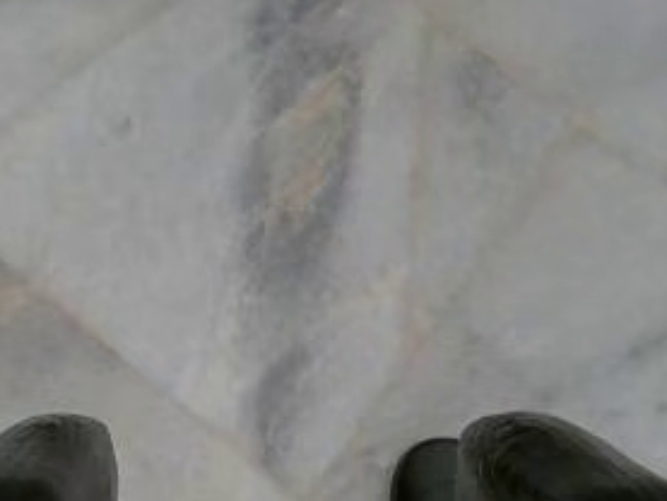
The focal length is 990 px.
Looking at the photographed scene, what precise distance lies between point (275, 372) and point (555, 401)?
18.7 cm

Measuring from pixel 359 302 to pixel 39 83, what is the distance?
288 mm

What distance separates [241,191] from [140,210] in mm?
74

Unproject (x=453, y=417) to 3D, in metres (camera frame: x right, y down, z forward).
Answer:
(0.079, 0.113, 0.667)

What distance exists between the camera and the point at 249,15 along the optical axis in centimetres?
73.2

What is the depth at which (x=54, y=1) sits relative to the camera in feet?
2.442

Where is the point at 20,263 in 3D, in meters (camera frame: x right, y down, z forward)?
(-0.229, 0.009, 0.707)

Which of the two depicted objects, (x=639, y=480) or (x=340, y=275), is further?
(x=340, y=275)

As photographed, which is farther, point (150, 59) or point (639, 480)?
point (150, 59)

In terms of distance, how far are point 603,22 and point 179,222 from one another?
0.319 meters

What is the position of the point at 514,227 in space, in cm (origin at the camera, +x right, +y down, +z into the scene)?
(11.9, -1.3, 69.2)

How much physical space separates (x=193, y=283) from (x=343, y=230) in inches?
4.35

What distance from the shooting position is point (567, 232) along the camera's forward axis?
2.264 feet

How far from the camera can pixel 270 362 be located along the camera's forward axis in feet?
2.235

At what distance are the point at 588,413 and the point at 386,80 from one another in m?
0.265

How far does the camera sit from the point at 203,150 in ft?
2.343

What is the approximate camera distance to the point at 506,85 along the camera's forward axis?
71.2cm

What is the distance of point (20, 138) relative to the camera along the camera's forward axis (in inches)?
28.55

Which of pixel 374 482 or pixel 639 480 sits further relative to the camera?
pixel 374 482

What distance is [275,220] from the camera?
0.701 meters

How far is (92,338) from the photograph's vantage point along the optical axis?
2.273 ft
